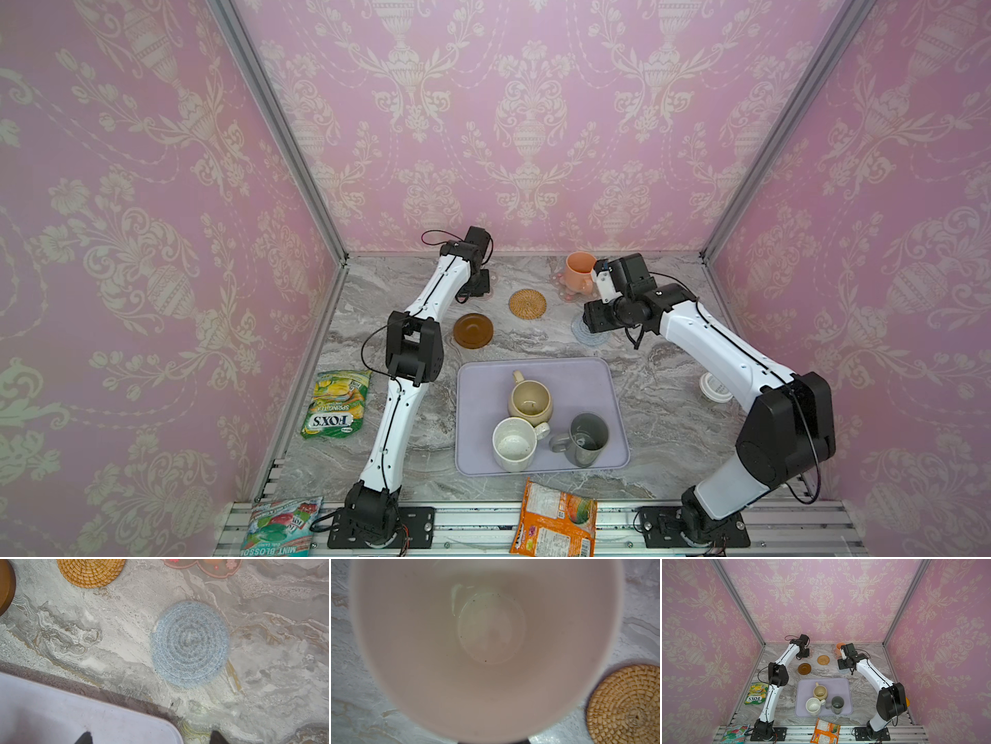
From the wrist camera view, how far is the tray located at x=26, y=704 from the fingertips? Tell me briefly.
Something like 9.3in.
